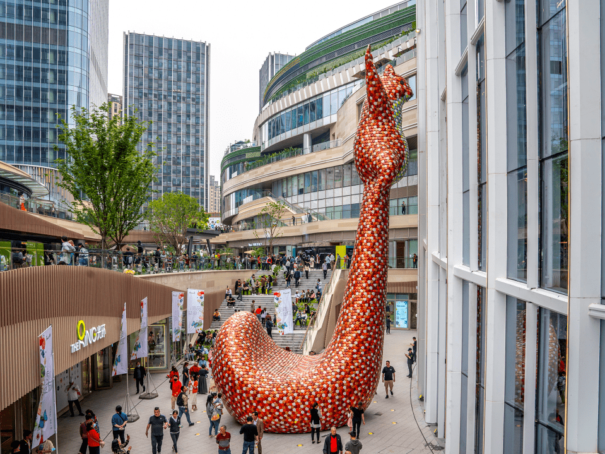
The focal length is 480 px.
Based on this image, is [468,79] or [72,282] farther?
[72,282]

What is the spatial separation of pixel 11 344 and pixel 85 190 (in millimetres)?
13208

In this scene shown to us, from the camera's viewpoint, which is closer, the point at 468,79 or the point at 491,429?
the point at 491,429

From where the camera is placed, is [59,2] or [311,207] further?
[59,2]

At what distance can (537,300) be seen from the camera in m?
5.91

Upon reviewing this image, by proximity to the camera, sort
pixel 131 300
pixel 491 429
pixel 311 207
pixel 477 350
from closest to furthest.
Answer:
1. pixel 491 429
2. pixel 477 350
3. pixel 131 300
4. pixel 311 207

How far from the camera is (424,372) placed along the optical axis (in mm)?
15774

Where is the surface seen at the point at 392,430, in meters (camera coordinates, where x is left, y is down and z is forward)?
(-2.45, 5.57, 13.16)

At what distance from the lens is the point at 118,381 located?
19621mm

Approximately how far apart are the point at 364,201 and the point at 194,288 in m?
16.6

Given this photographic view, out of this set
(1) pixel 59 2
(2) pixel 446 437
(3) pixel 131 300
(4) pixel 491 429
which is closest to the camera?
(4) pixel 491 429

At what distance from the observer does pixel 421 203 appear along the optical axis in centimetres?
1659

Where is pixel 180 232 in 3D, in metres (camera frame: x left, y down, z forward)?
(13.24, 0.55, 52.75)

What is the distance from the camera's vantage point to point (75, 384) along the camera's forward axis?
15.7 metres

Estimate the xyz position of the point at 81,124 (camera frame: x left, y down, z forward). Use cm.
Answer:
(959, -447, 2113)

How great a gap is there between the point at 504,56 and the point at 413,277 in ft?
91.5

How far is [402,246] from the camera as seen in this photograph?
121 ft

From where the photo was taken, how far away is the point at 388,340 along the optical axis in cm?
2926

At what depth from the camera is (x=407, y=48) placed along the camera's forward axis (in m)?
37.1

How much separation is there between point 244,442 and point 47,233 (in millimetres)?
15274

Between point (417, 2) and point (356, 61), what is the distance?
2891 centimetres

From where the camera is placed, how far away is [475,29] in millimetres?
8769

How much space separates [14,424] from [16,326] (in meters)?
4.39
